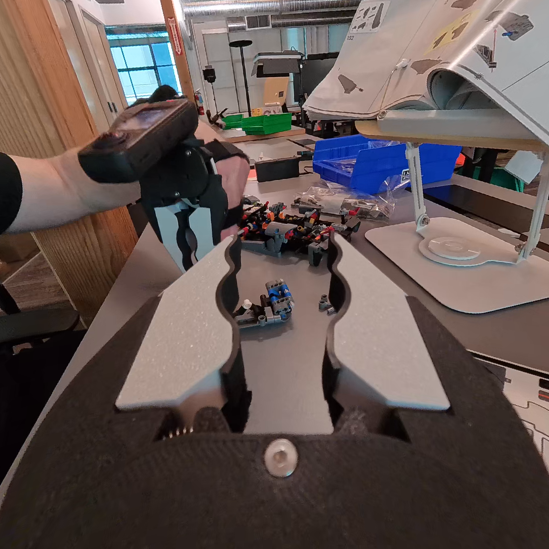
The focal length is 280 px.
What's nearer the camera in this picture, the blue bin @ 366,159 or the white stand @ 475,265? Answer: Going with the white stand.
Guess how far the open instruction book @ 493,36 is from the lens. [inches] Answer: I'd estimate 8.6 inches.
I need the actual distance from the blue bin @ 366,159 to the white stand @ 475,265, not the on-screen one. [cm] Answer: About 32.5 centimeters.
